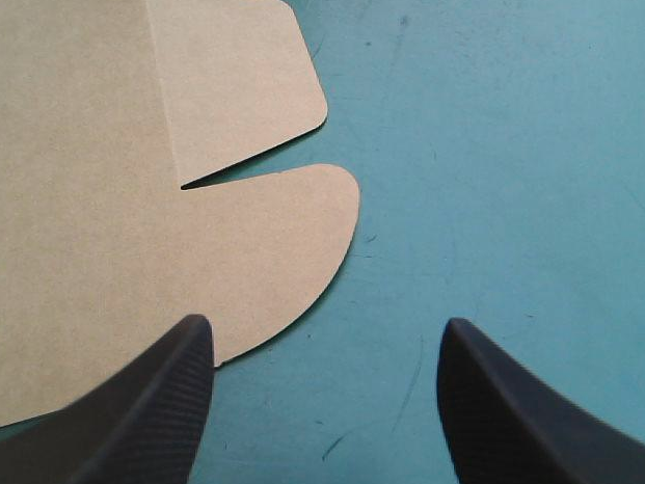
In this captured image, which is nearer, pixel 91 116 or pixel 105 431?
pixel 105 431

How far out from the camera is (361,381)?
0.796 feet

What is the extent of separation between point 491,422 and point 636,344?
0.689ft

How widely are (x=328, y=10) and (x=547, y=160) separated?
0.185m

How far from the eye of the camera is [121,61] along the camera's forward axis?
0.328m

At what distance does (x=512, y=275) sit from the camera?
273mm

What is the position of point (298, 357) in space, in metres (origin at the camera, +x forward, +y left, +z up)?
(0.246, 0.011, -0.055)

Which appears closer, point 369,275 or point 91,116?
point 369,275

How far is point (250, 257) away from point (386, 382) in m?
0.092

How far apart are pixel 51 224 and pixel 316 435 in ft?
0.565

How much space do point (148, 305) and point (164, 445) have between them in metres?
0.171

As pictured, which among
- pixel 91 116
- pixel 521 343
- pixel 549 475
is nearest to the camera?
pixel 549 475

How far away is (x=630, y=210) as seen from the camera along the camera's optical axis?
0.974ft

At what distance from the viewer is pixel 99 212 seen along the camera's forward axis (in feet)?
0.902

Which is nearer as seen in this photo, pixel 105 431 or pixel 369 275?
pixel 105 431

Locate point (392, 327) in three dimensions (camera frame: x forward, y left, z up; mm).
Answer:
(255, -34, -42)

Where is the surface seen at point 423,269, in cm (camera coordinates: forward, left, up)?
(27.2, -5.3, -1.4)

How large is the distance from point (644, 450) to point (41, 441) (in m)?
0.082

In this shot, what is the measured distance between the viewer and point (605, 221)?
29.2 cm

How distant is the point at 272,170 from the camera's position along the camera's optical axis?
0.297 metres

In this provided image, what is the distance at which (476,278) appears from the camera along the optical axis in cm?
27.1

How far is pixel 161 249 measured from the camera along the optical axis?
0.267 metres

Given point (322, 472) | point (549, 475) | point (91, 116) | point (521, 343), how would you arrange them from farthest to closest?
point (91, 116), point (521, 343), point (322, 472), point (549, 475)
